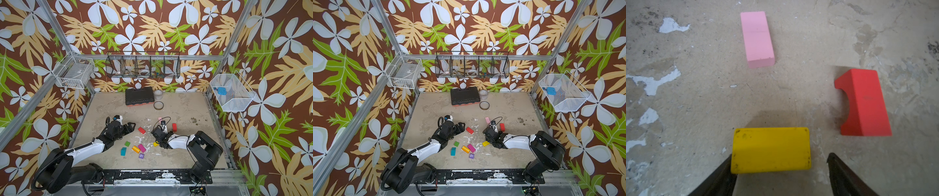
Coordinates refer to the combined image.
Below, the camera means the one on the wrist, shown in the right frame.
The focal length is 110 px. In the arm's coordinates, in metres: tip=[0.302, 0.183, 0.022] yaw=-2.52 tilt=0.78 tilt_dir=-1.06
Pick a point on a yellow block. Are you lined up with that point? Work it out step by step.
Yellow block: pixel (770, 150)
Going straight down, the gripper lands at: (781, 160)
Gap right in the image ≈ -0.009 m
Gap up in the image ≈ 0.009 m
Image right, in the arm's axes = (cos(yaw), sin(yaw)) = (cos(-2.52), sin(-2.52)) = (-0.813, -0.582)
Image up, in the arm's axes = (-sin(yaw), cos(yaw)) = (0.582, -0.813)
Move = gap right * image right + gap up * image up = -0.009 * (-0.813, -0.582) + 0.009 * (0.582, -0.813) = (0.013, -0.002) m
Target = tip + move = (0.302, 0.183) + (0.013, -0.002) = (0.315, 0.181) m
Distance to move = sqrt(0.013^2 + (-0.002)^2) = 0.013 m
Lined up (within 0.02 m)? 0.013 < 0.02, so yes
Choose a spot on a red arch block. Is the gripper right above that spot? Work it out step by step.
Red arch block: pixel (866, 103)
Going straight down, the gripper lands at: (781, 160)
Gap right in the image ≈ 0.077 m
Gap up in the image ≈ 0.044 m
Image right, in the arm's axes = (cos(yaw), sin(yaw)) = (cos(-2.52), sin(-2.52)) = (-0.813, -0.582)
Image up, in the arm's axes = (-sin(yaw), cos(yaw)) = (0.582, -0.813)
Move = gap right * image right + gap up * image up = 0.077 * (-0.813, -0.582) + 0.044 * (0.582, -0.813) = (-0.037, -0.081) m
Target = tip + move = (0.302, 0.183) + (-0.037, -0.081) = (0.265, 0.102) m
Distance to move = sqrt((-0.037)^2 + (-0.081)^2) = 0.089 m
Lined up (within 0.02 m)? 0.089 >= 0.02, so no
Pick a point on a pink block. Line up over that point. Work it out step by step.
Pink block: pixel (757, 39)
Going straight down, the gripper lands at: (781, 160)
Gap right in the image ≈ -0.026 m
Gap up in the image ≈ 0.113 m
Image right, in the arm's axes = (cos(yaw), sin(yaw)) = (cos(-2.52), sin(-2.52)) = (-0.813, -0.582)
Image up, in the arm's axes = (-sin(yaw), cos(yaw)) = (0.582, -0.813)
Move = gap right * image right + gap up * image up = -0.026 * (-0.813, -0.582) + 0.113 * (0.582, -0.813) = (0.087, -0.077) m
Target = tip + move = (0.302, 0.183) + (0.087, -0.077) = (0.389, 0.106) m
Distance to move = sqrt(0.087^2 + (-0.077)^2) = 0.116 m
Lined up before moving (within 0.02 m)? 0.116 >= 0.02, so no
